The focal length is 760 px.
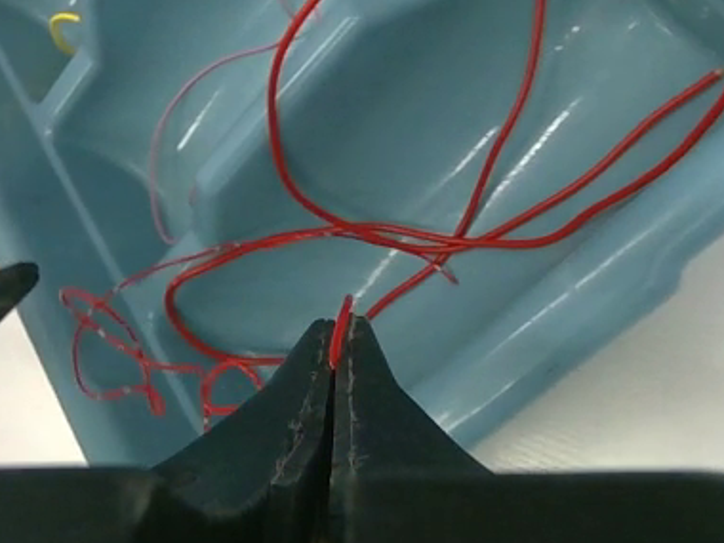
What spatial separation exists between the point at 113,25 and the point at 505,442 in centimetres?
25.7

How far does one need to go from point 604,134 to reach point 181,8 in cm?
20.8

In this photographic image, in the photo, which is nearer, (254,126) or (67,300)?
(254,126)

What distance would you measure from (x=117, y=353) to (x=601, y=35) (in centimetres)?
23.4

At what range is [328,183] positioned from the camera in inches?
12.30

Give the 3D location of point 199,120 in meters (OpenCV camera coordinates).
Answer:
(-0.084, -0.078, 0.385)

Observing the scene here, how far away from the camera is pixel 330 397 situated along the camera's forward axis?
0.337ft

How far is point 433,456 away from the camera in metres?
0.08

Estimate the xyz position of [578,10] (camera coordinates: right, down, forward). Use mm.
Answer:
(81, -98, 276)

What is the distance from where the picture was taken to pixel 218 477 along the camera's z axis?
0.07m

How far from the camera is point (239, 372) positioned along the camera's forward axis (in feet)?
1.16

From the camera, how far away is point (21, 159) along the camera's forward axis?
36.2 centimetres

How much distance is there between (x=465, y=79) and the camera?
0.29 metres

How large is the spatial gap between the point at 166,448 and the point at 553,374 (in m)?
0.17

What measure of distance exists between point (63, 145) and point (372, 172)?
0.564ft

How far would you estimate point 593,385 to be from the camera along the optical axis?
0.935ft

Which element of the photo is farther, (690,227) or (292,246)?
(292,246)

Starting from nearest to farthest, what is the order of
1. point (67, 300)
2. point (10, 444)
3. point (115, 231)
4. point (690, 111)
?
point (690, 111), point (67, 300), point (115, 231), point (10, 444)

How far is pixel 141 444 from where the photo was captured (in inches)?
11.86

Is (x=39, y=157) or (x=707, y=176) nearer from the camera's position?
(x=707, y=176)

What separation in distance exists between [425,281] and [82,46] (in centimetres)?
20.3

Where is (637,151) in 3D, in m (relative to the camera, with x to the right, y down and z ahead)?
(0.099, -0.043, 0.267)

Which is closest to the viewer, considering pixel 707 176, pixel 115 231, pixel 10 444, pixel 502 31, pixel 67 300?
pixel 707 176
